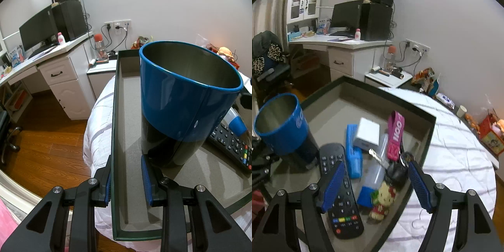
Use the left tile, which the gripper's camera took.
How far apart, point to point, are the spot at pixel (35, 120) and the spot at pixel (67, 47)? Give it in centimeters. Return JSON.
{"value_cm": 115.3}
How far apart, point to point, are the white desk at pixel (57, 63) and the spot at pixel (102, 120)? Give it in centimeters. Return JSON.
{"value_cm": 74.7}
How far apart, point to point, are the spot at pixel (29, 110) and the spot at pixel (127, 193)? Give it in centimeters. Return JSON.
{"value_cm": 202.4}
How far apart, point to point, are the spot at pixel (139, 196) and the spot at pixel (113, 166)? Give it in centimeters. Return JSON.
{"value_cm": 5.5}
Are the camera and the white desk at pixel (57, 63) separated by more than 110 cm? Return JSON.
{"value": false}
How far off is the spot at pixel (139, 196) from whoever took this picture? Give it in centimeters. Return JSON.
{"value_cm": 11.0}
